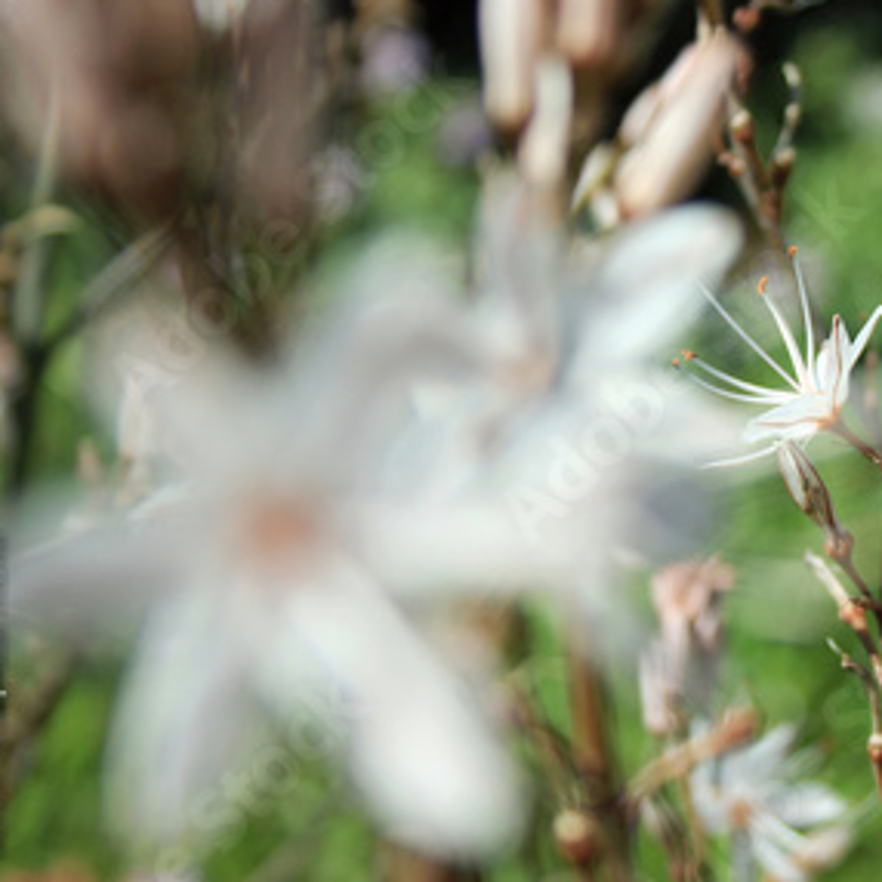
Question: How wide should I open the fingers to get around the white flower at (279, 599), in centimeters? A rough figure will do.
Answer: I'd estimate 3 cm.

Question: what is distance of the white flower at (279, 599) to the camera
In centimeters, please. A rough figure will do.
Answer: 13 cm from the camera.

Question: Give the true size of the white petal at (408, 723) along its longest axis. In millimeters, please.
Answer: Probably 18 mm.

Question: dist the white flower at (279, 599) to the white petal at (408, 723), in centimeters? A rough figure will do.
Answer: That's roughly 1 cm.

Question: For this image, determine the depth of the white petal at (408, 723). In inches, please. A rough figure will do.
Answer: About 5 in.

